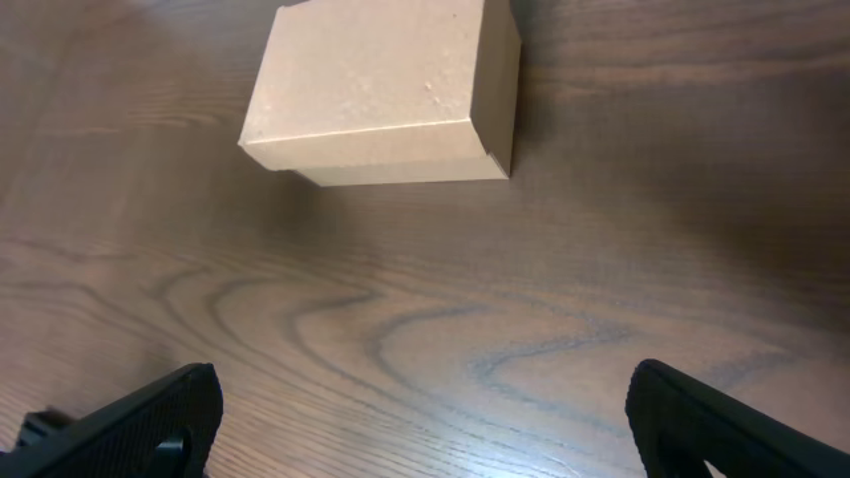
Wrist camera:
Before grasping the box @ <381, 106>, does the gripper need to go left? Yes.
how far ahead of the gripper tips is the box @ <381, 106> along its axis 225 mm.
